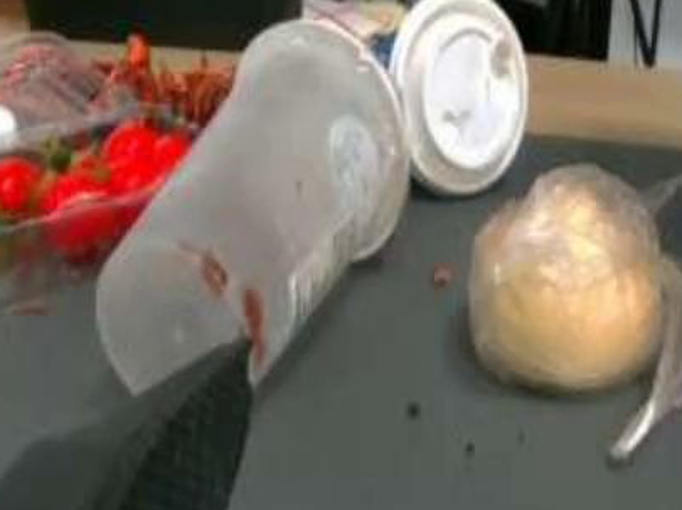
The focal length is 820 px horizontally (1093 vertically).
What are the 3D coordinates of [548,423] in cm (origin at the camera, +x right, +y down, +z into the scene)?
(8.0, 4.9, 30.7)

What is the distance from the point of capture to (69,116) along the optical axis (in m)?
0.537

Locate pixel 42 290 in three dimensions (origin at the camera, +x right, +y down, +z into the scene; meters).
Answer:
(-0.130, 0.013, 0.406)

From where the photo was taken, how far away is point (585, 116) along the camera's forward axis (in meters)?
0.648

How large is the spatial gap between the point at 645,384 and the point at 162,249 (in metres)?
0.191

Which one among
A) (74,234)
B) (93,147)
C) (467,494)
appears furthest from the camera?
(93,147)

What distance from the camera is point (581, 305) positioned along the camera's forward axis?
0.308 m

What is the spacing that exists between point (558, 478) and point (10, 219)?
0.908 ft

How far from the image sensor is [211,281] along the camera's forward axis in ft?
0.952

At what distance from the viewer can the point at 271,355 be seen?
30.9 centimetres

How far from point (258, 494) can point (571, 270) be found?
0.131 metres

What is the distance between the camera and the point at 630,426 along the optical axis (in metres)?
0.297

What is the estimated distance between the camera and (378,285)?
406mm

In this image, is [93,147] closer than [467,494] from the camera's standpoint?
No

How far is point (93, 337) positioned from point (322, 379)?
10.1cm

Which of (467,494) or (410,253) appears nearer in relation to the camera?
(467,494)

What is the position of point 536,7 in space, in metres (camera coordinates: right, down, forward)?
(0.656, -0.622, 2.725)

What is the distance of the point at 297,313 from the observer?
1.059 feet

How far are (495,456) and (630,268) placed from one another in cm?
8.2

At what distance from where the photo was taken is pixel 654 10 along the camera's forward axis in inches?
99.18

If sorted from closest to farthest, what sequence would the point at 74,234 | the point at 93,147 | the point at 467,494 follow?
the point at 467,494
the point at 74,234
the point at 93,147
